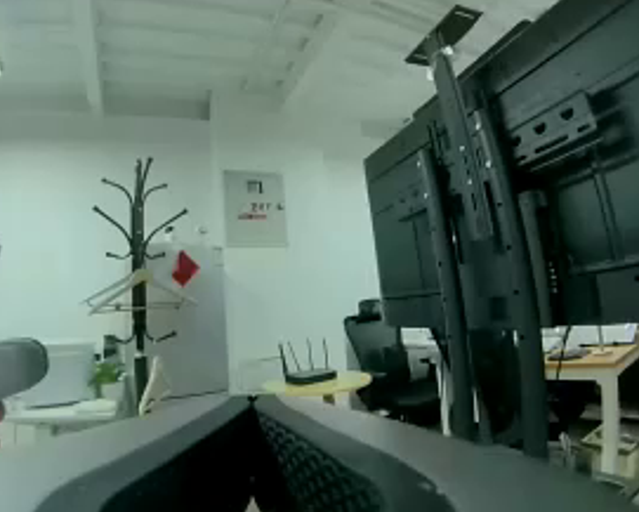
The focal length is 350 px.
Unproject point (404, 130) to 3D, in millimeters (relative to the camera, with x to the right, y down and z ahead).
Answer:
(310, -437, 1222)

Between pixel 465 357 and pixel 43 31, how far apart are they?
2742 mm

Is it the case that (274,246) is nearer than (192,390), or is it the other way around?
(192,390)

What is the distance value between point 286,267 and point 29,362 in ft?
8.09

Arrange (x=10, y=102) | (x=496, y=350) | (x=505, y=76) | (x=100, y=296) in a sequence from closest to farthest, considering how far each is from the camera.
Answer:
(x=505, y=76) → (x=100, y=296) → (x=496, y=350) → (x=10, y=102)

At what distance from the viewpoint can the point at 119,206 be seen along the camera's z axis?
224.2 centimetres

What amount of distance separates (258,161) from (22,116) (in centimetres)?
191.9

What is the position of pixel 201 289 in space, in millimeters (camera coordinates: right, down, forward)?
(-656, 193, 1918)

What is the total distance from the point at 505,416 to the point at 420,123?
4.136ft

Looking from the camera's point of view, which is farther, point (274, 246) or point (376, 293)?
point (376, 293)

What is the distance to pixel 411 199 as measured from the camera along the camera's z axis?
106.8 centimetres

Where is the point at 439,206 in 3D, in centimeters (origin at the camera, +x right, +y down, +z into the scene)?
(31.1, -12.4, 90.8)

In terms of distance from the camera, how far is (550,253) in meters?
0.74

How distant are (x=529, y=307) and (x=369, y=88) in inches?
110.40

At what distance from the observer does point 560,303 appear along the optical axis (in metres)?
0.72

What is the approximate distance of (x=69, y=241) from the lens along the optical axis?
2.05 m

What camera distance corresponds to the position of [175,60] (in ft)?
7.25

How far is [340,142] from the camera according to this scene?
313.3 cm

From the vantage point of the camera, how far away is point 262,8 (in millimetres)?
1908

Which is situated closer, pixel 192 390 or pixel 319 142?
pixel 192 390

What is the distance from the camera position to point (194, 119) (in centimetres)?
264.7

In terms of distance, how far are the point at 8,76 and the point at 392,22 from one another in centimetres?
280.0

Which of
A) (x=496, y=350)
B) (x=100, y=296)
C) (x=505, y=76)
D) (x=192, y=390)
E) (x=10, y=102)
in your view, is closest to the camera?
(x=505, y=76)
